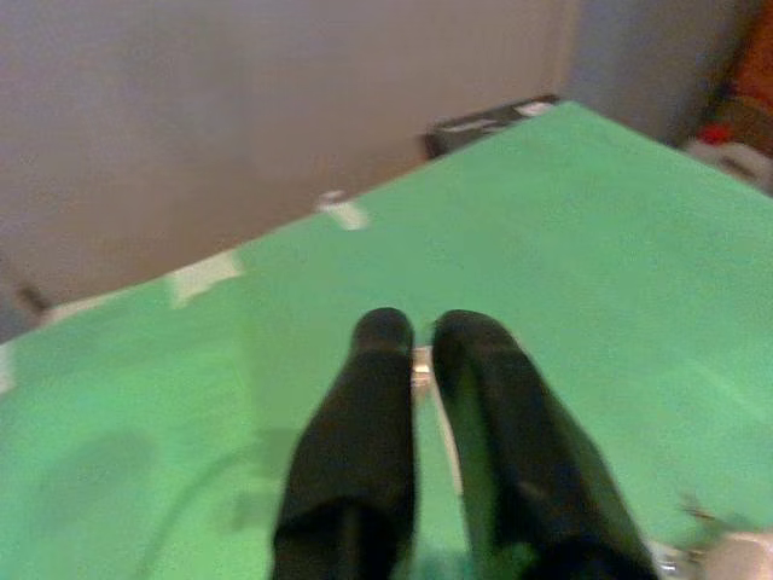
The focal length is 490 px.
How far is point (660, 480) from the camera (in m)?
0.22
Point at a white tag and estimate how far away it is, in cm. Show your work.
Pixel: (191, 280)
Opposite edges: (172, 292), (237, 259)
Apparent span = sqrt((237 - 172)^2 + (292 - 259)^2) = 73 px
True span: about 4.7 cm
Depth = focal length * true span / apparent span = 490 * 4.7 / 73 = 31.5 cm
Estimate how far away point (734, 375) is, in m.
0.25
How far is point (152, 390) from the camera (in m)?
0.28
